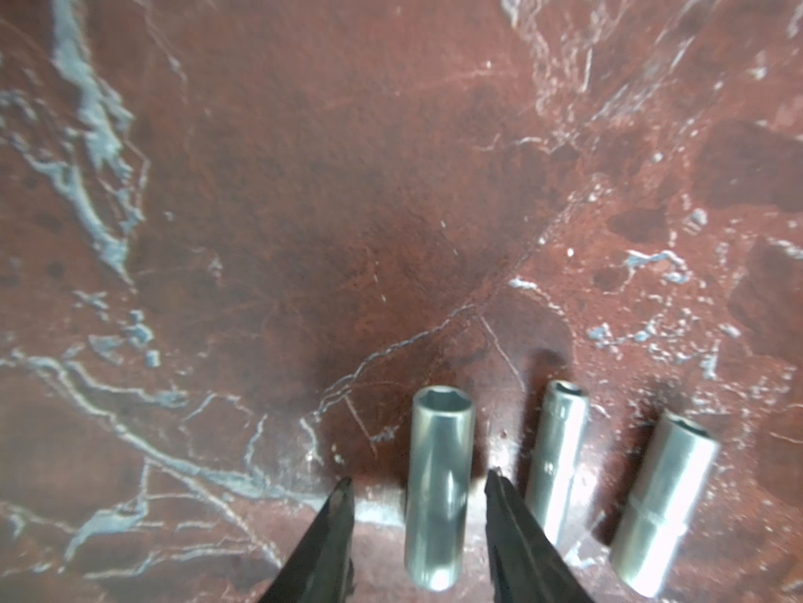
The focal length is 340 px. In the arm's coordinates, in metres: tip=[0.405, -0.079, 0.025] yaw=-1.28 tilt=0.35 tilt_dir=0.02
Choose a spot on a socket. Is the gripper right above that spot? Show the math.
Socket: pixel (439, 502)
Spot straight below the gripper: (422, 491)
Offset right in the image ≈ 0.003 m
Offset up in the image ≈ 0.003 m
Image right, in the arm's axes = (cos(yaw), sin(yaw)) = (cos(-1.28), sin(-1.28)) = (0.287, -0.958)
Image up, in the arm's axes = (-sin(yaw), cos(yaw)) = (0.958, 0.287)
Move = offset right × image right + offset up × image up = 0.003 × (0.287, -0.958) + 0.003 × (0.958, 0.287) = (0.004, -0.002) m
Target = tip + move = (0.405, -0.079) + (0.004, -0.002) = (0.409, -0.081) m
Length of the move = √(0.004² + (-0.002)²) = 0.004 m
Lined up (within 0.02 m)? 0.004 < 0.02, so yes
